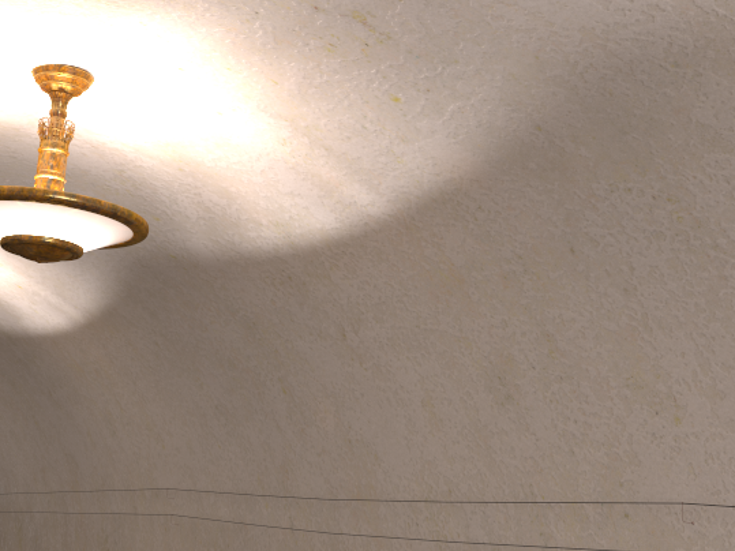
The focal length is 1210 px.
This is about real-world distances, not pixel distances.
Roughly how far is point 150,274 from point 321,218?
2.38 meters

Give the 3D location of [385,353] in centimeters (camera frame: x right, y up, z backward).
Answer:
(10, -46, -718)

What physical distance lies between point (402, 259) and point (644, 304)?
58.3 inches

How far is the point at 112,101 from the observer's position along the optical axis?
622 centimetres

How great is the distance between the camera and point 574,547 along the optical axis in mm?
6282

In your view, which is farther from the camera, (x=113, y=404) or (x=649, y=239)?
(x=113, y=404)

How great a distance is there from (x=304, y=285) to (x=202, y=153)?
1.17 m

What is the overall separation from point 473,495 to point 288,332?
171 centimetres

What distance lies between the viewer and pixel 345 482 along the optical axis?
319 inches

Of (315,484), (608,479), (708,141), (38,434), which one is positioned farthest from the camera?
(38,434)

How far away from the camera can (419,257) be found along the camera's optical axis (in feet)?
20.8

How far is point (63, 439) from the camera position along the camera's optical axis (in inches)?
506

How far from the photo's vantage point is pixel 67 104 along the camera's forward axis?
5.88 m

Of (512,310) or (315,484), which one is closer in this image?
(512,310)

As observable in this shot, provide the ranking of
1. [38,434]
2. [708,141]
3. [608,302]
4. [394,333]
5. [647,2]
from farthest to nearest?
[38,434], [394,333], [608,302], [708,141], [647,2]

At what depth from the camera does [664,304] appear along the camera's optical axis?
532cm

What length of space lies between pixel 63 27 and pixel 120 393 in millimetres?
6028

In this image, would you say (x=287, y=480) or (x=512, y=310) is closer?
(x=512, y=310)

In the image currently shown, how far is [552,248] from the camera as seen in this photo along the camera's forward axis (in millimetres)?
5613

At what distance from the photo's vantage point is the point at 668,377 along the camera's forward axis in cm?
550

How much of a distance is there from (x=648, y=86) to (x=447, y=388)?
8.78 feet

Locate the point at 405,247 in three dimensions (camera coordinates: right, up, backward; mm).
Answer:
(196, 145, -6378)

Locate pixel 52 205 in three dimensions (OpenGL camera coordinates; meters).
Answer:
(-1.42, 0.32, -5.36)
